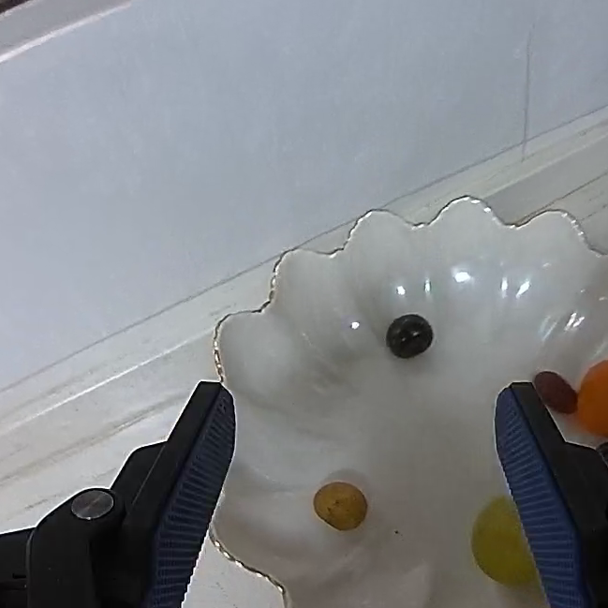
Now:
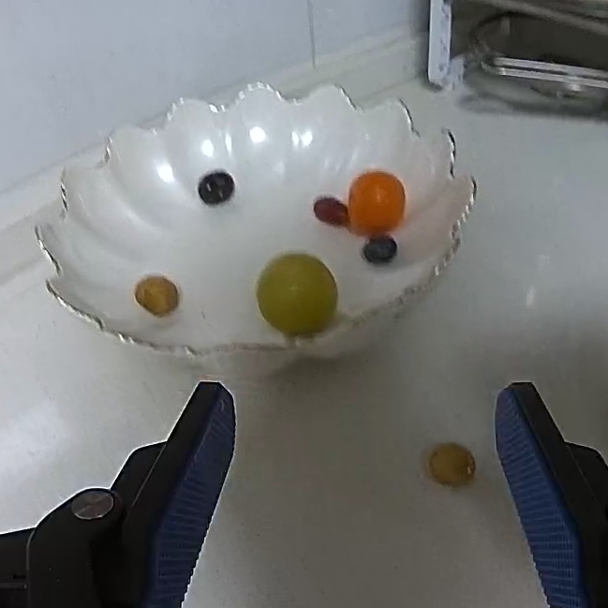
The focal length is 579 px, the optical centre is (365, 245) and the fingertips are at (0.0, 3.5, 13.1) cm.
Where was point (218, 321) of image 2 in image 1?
[416, 537]
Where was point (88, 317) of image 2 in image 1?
[268, 579]
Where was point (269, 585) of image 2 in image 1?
out of view
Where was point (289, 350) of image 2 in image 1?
out of view
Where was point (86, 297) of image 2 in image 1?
[254, 508]
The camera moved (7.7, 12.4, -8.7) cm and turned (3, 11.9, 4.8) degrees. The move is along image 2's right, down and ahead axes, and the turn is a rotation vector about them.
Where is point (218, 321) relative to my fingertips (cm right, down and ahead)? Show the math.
Same point in image 1: (416, 537)
Lens distortion: too large to triangulate
Depth ≈ 36.0 cm
Right of the camera ≈ -9.4 cm
Down from the camera ≈ 4.9 cm
Offset = (right, down, depth) - fingertips = (-9.4, 4.9, 36.0) - (0.0, 3.5, 13.1) = (-9.4, 1.4, 22.9) cm
If I closed now, would that point be between the fingertips? no
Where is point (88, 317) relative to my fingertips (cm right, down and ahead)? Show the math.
Same point in image 1: (268, 579)
Lens distortion: too large to triangulate
Depth ≈ 28.9 cm
Right of the camera ≈ -15.2 cm
Down from the camera ≈ 3.9 cm
Offset = (right, down, depth) - fingertips = (-15.2, 3.9, 28.9) - (0.0, 3.5, 13.1) = (-15.2, 0.4, 15.8) cm
If I closed now, would that point be between the fingertips? no
